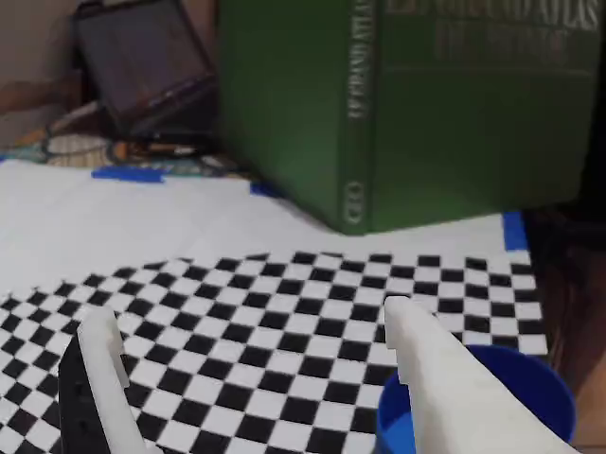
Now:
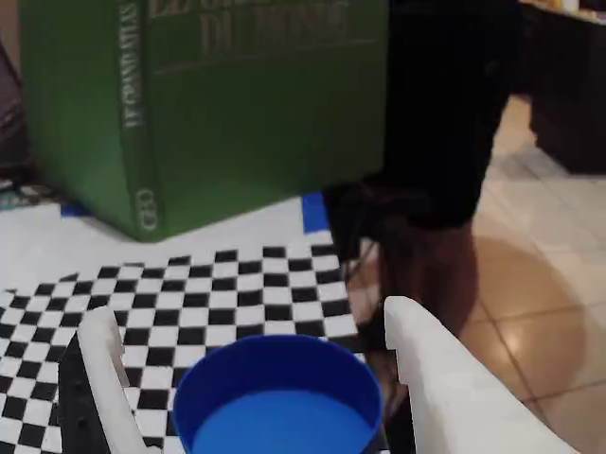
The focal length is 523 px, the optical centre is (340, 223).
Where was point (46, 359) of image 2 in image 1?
[223, 337]
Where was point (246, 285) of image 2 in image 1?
[448, 292]
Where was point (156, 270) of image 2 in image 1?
[356, 263]
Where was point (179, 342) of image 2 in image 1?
[376, 339]
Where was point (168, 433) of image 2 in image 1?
[352, 429]
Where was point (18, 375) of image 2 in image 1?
[185, 348]
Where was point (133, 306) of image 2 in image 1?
[330, 297]
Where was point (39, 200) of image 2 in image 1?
[224, 174]
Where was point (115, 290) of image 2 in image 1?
[311, 278]
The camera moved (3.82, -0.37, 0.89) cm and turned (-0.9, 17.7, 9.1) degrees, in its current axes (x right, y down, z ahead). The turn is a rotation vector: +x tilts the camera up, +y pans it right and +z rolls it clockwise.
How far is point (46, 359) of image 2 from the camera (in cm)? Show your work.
Match in image 1: (223, 337)
Lens distortion: too large to triangulate
Depth by eye ≈ 29.3 cm
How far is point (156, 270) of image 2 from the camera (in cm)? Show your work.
Match in image 1: (356, 263)
Lens distortion: too large to triangulate
Depth by eye ≈ 40.3 cm
